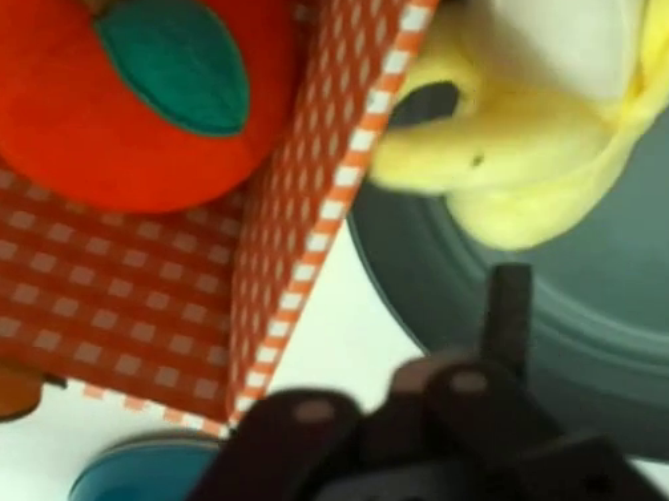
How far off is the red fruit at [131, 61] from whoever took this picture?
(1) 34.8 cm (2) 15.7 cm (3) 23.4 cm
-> 3
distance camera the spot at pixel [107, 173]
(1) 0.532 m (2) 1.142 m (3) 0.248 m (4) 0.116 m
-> 3
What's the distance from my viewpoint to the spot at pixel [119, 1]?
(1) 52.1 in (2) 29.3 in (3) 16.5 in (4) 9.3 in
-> 4
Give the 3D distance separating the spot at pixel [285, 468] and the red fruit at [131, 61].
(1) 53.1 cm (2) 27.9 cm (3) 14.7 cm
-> 3
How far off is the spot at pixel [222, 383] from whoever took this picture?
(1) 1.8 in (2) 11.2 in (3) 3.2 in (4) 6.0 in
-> 2
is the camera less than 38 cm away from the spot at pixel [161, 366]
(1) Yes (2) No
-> 1
